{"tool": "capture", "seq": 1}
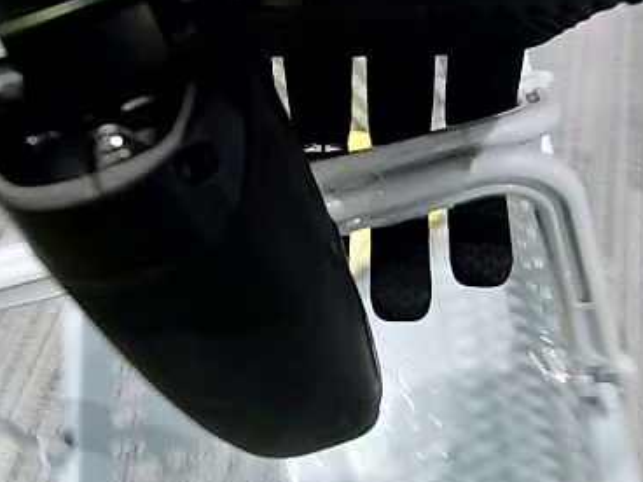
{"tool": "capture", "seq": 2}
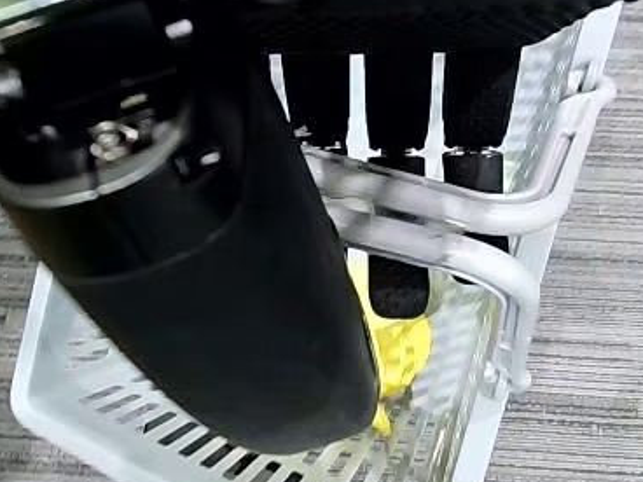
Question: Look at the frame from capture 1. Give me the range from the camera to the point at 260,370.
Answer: 7.9 centimetres

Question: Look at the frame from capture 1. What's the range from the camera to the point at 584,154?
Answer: 71.1 centimetres

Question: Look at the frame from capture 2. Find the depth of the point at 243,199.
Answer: 6.1 centimetres

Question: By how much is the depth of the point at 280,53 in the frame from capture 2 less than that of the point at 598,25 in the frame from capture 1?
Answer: 72.6 centimetres

